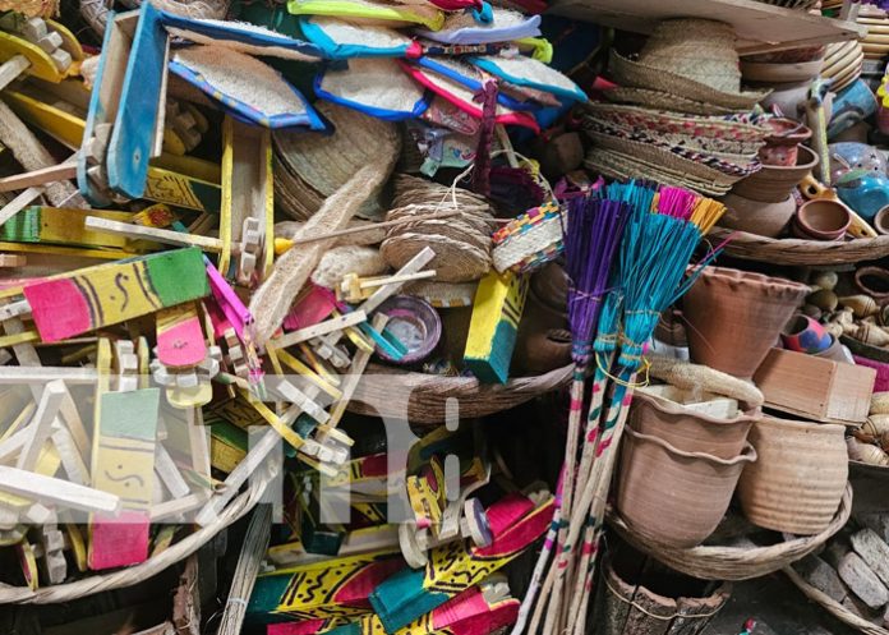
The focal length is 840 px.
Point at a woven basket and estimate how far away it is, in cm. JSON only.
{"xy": [736, 556], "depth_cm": 138.3}
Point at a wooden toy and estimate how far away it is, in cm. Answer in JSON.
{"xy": [115, 293], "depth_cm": 113.5}
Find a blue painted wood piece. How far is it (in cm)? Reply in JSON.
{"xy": [97, 116], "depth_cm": 106.7}
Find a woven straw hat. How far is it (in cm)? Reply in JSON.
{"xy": [689, 64], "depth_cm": 141.5}
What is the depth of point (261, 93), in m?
1.225
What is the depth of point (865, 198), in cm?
161.7
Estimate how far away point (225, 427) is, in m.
1.281
